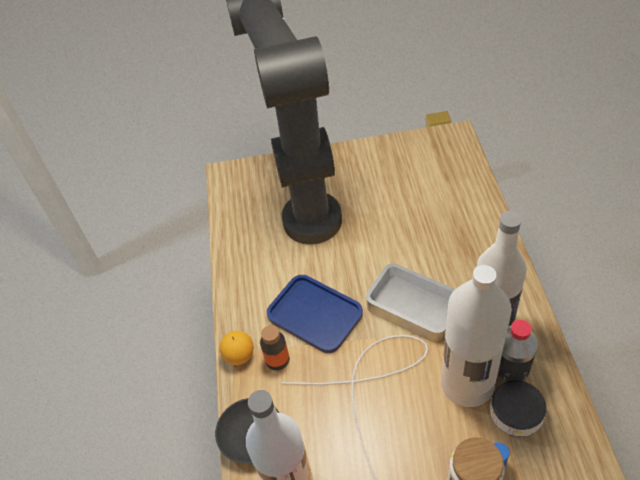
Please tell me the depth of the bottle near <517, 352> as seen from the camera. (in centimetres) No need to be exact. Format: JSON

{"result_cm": 107}

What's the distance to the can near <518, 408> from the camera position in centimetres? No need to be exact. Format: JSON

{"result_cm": 108}

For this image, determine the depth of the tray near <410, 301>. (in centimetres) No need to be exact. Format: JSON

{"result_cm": 126}

